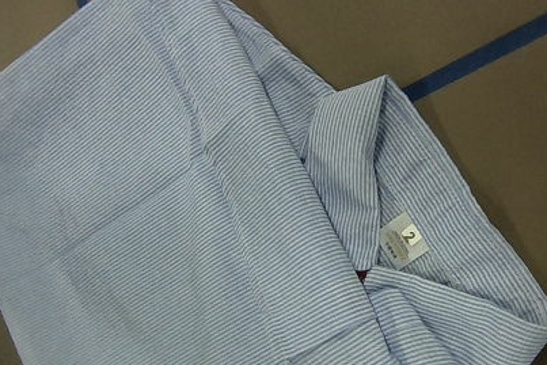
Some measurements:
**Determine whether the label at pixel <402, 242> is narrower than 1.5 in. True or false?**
true

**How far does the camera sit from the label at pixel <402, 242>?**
34.3 cm

